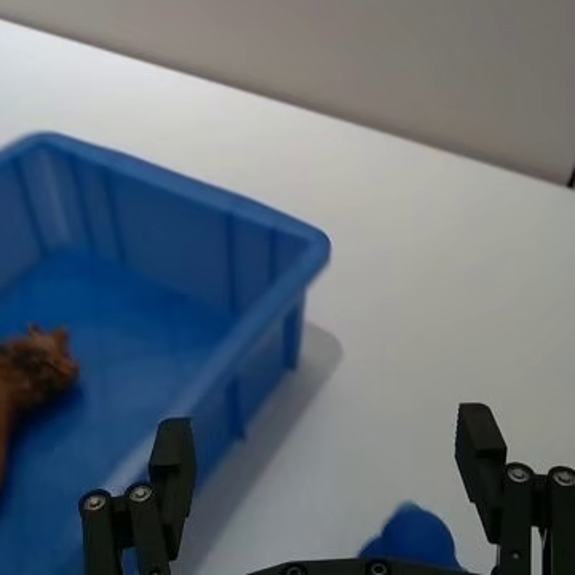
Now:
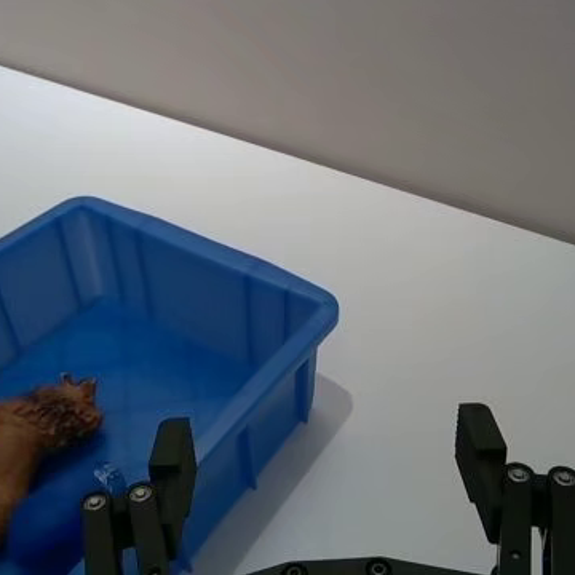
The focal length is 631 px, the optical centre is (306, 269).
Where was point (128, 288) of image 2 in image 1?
[98, 232]
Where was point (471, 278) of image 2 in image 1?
[459, 220]
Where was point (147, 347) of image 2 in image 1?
[121, 295]
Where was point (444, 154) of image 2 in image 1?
[429, 90]
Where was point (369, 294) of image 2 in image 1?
[354, 237]
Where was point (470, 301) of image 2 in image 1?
[459, 242]
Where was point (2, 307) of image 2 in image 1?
out of view
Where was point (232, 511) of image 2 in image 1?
[220, 465]
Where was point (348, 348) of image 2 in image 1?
[335, 293]
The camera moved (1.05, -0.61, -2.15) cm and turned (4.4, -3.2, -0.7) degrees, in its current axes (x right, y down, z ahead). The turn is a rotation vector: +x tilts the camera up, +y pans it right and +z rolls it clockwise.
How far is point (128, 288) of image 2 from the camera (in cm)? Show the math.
Same point in image 1: (98, 232)
Lens distortion: small
Without the rotation = (98, 232) rotated by (-4.4, 3.2, 0.7) degrees = (137, 278)
Disparity in y = 278 - 288 = -10 px
Pixels from centre = 278 - 269 = 9 px
Depth = (focal length · move down - pixels from centre · move ahead) / disparity = (631 · (-0.61) - 9 · (-2.15)) / (-10) = (-384.91 - (-19.35)) / (-10) = -365.56 / (-10) = 36.6 cm
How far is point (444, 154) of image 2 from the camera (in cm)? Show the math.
Same point in image 1: (429, 90)
Lens distortion: small
Without the rotation = (429, 90) rotated by (-4.4, 3.2, 0.7) degrees = (465, 141)
Disparity in x = 465 - 444 = 21 px
Pixels from centre = 465 - 306 = 159 px
Depth = (focal length · move right - pixels from centre · move ahead) / disparity = (631 · 1.05 - 159 · (-2.15)) / 21 = (662.55 - (-341.85)) / 21 = 1004.4 / 21 = 47.8 cm
